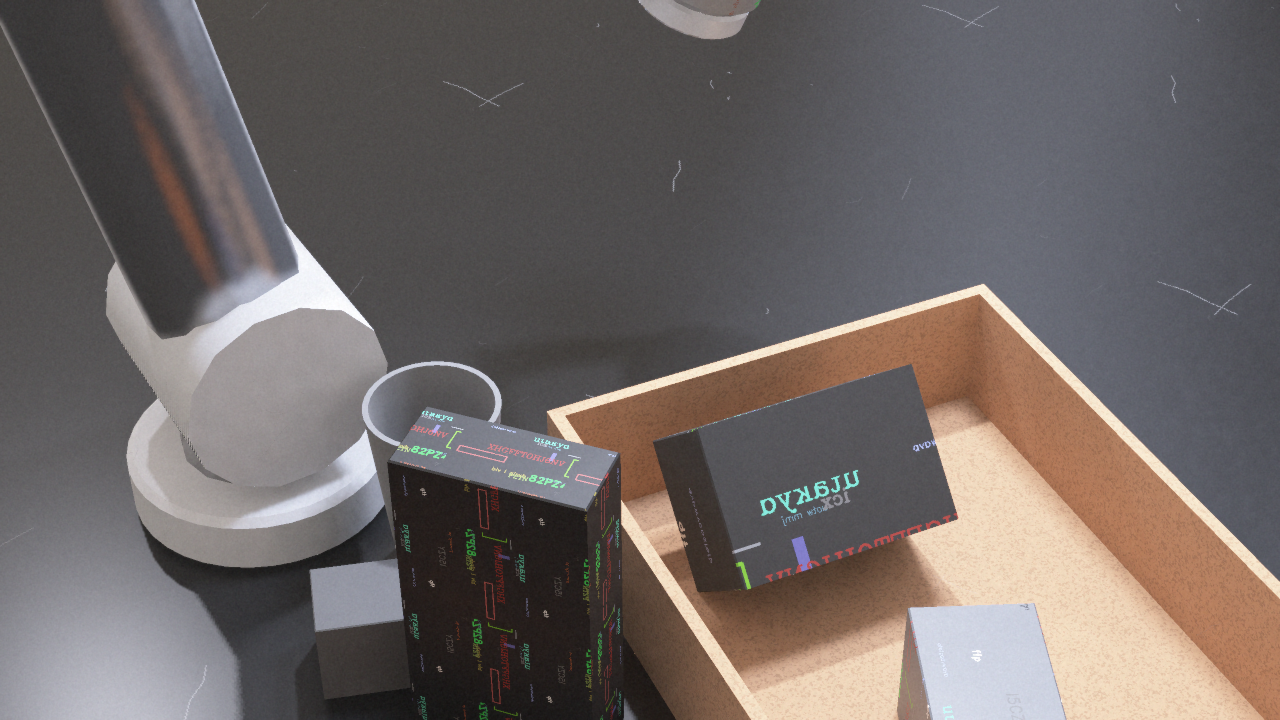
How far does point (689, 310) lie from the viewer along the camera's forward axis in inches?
49.57

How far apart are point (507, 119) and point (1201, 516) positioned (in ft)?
1.987

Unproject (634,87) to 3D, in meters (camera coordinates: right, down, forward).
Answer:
(-0.004, -0.190, 1.462)

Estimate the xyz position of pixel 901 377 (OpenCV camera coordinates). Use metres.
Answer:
(0.130, 0.009, 1.041)

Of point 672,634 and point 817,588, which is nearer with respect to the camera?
point 672,634

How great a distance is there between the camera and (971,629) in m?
0.949

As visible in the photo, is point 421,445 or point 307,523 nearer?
point 421,445

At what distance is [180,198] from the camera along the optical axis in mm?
963

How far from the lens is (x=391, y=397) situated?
105.5 centimetres

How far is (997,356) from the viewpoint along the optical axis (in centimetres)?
114.5

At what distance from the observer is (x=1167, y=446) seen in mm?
1159

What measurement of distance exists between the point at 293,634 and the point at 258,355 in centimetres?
14.5

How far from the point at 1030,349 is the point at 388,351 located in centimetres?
37.4

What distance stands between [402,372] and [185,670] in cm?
18.1

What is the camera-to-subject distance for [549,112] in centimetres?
143.6

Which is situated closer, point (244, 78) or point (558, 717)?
point (558, 717)

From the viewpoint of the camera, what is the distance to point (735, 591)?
106.8 cm
